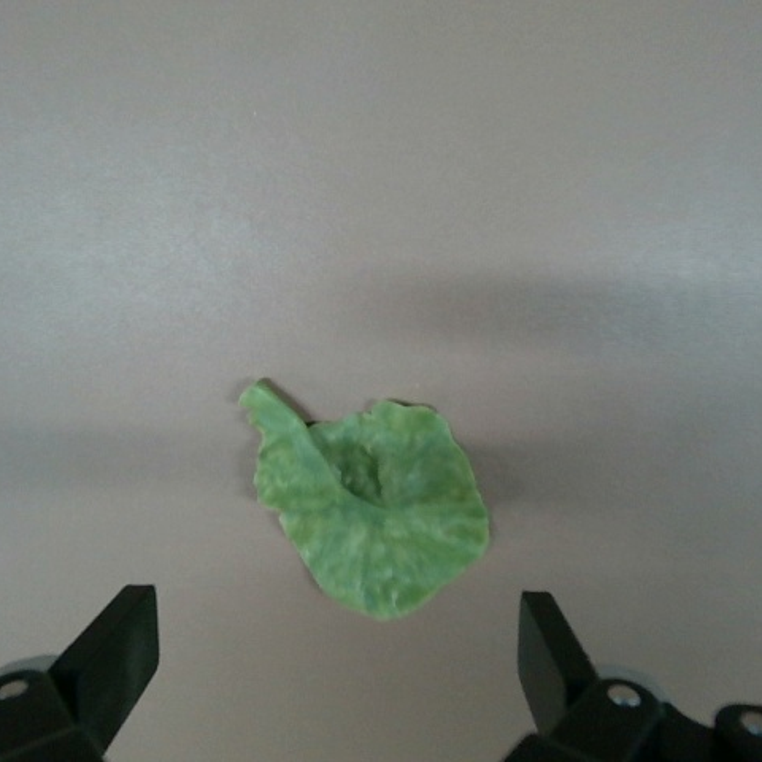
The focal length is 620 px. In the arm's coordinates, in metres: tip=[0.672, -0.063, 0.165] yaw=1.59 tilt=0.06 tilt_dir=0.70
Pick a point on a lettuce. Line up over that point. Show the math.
Lettuce: at (370, 491)
Spot straight below the gripper: (346, 465)
Offset right in the picture ≈ 0.013 m
Offset up in the picture ≈ -0.014 m
Picture right, in the arm's axes = (cos(yaw), sin(yaw)) = (cos(1.59), sin(1.59)) = (-0.019, 1.000)
Picture up, in the arm's axes = (-sin(yaw), cos(yaw)) = (-1.000, -0.019)
Move = offset right × picture right + offset up × picture up = 0.013 × (-0.019, 1.000) + (-0.014) × (-1.000, -0.019) = (0.014, 0.013) m
Target = tip + move = (0.672, -0.063) + (0.014, 0.013) = (0.686, -0.050) m
Distance to move = √(0.014² + 0.013²) = 0.019 m
Lined up already (within 0.02 m)? 0.019 < 0.02, so yes
